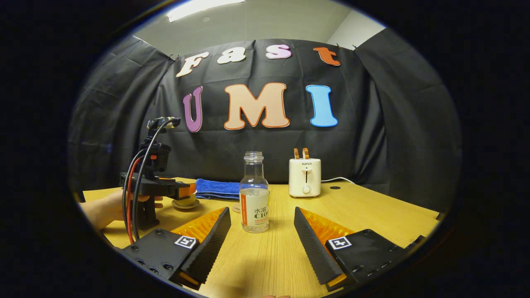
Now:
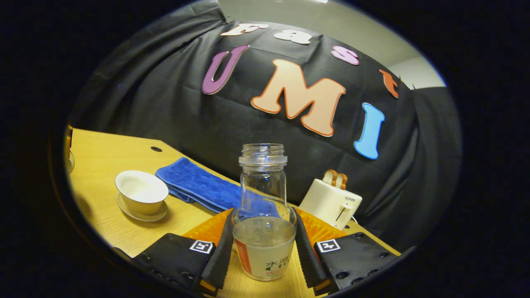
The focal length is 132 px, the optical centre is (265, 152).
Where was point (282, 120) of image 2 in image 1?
[250, 129]
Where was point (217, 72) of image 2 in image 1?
[192, 113]
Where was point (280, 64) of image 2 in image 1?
[231, 90]
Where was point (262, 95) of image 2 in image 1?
[229, 119]
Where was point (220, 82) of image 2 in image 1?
[198, 120]
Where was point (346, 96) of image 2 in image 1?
[289, 89]
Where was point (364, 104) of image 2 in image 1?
[307, 87]
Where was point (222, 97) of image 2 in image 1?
[204, 130]
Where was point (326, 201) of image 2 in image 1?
[291, 172]
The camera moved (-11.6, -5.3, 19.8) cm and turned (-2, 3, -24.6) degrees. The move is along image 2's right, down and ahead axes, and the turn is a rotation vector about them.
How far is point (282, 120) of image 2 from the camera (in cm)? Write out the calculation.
Match in image 1: (250, 129)
Lens distortion: small
With the camera's turn undone = (250, 129) rotated by (2, -3, 24.6) degrees = (255, 119)
Disparity in x = 255 - 282 = -27 px
Pixels from centre = 255 - 265 = -10 px
Depth = (focal length * move right - pixels from centre * move ahead) / disparity = (132 * (-11.6) - (-10) * 19.8) / (-27) = (-1531.2 - (-198)) / (-27) = -1333.2 / (-27) = 49.4 cm
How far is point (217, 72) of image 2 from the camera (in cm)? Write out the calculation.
Match in image 1: (192, 113)
Lens distortion: too large to triangulate
Estimated depth ≈ 49.5 cm
